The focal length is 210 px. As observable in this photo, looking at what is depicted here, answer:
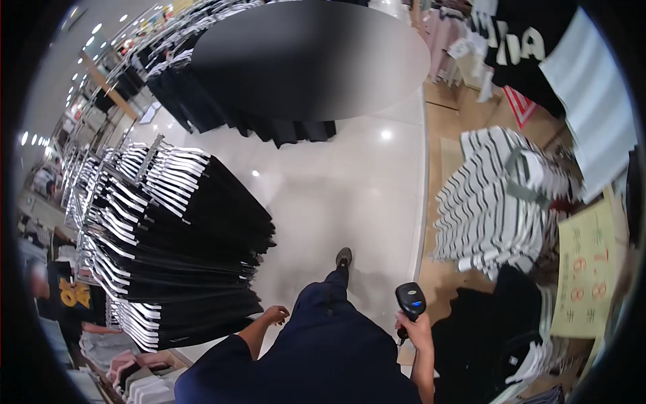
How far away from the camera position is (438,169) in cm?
152.2

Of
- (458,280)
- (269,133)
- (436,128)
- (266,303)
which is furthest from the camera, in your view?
(269,133)

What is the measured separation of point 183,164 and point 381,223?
4.785 ft

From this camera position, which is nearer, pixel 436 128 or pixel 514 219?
pixel 514 219

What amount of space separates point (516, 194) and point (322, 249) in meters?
1.33

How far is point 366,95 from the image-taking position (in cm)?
193.3

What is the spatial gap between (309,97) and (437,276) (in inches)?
71.15

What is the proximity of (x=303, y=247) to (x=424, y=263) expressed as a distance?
0.93m

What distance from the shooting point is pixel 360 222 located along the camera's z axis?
1.65 m

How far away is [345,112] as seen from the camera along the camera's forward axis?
189.6 centimetres

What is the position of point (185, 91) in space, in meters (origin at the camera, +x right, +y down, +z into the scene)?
(-1.564, -1.148, 1.610)

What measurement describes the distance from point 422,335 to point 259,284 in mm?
1390

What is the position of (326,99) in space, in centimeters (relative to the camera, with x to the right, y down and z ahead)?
(-2.6, -93.5, 181.4)

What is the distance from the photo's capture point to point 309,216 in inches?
66.78

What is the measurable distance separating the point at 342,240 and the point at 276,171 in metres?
0.91

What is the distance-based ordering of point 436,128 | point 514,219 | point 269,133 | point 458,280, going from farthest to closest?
1. point 269,133
2. point 436,128
3. point 458,280
4. point 514,219

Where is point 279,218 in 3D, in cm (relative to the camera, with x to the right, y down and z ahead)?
(-42.4, 18.0, 171.7)

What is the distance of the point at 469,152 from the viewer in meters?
0.76

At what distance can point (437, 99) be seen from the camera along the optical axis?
6.075ft

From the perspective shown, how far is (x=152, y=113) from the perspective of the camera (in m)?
3.14

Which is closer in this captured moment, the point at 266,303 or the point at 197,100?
the point at 266,303

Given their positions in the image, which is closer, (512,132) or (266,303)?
(512,132)

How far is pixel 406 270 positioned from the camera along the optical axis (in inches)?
56.96
